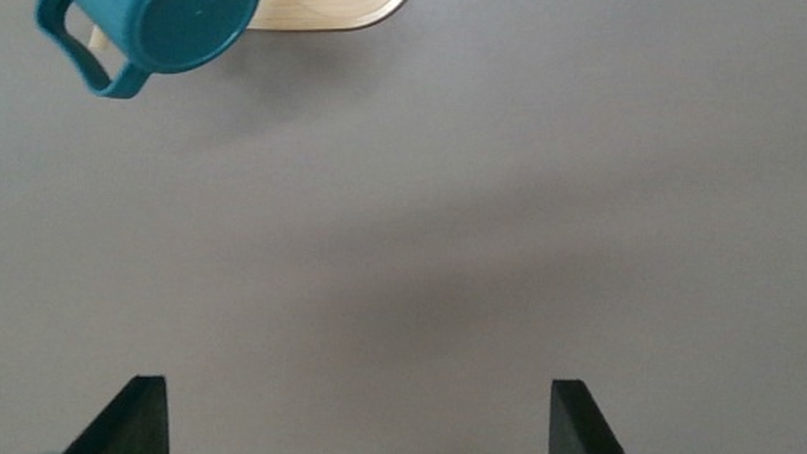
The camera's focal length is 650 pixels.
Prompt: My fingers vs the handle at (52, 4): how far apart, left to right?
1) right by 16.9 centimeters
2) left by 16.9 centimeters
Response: 2)

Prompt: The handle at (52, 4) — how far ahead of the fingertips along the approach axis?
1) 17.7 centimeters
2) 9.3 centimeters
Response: 1)

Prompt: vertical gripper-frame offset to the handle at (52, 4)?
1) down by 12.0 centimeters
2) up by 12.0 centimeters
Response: 2)

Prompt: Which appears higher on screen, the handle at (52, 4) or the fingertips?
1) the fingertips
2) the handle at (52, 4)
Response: 2)

